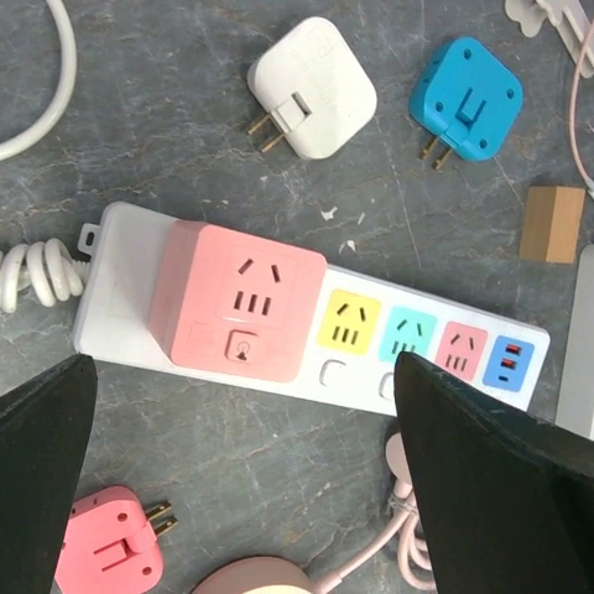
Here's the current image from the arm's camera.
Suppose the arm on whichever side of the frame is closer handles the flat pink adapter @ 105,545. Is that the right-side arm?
no
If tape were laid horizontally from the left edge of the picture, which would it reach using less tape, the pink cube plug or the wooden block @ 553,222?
the pink cube plug
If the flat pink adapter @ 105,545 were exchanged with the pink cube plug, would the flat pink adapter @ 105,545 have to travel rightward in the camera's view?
yes
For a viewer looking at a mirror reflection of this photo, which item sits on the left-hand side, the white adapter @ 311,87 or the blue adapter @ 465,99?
the blue adapter
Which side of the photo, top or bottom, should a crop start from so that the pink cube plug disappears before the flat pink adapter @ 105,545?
top
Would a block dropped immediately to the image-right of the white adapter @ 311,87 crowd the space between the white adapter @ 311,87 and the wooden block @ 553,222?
yes
